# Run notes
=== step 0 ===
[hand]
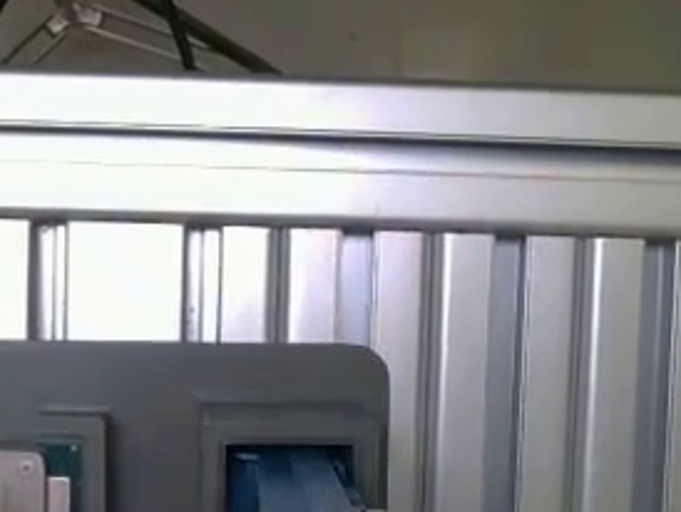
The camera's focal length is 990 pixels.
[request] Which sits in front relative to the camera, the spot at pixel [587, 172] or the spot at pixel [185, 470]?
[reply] The spot at pixel [185, 470].
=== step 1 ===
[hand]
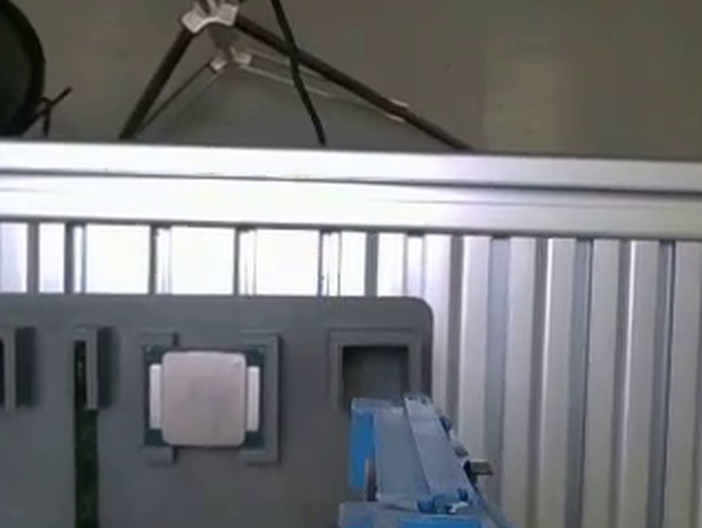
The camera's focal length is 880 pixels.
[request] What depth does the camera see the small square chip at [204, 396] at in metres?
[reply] 0.385 metres.
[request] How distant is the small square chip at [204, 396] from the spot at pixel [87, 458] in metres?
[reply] 0.062 metres.
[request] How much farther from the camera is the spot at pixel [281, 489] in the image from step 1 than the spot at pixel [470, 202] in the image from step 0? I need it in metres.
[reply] 0.126 metres.
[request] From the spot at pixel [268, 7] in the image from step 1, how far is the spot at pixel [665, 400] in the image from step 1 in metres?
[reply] 0.952 metres.
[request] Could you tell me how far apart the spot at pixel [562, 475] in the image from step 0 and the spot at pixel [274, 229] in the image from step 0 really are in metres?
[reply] 0.101 metres.
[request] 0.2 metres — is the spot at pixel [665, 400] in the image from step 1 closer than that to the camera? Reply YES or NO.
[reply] NO.
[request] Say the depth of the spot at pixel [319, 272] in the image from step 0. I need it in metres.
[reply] 0.260 metres.
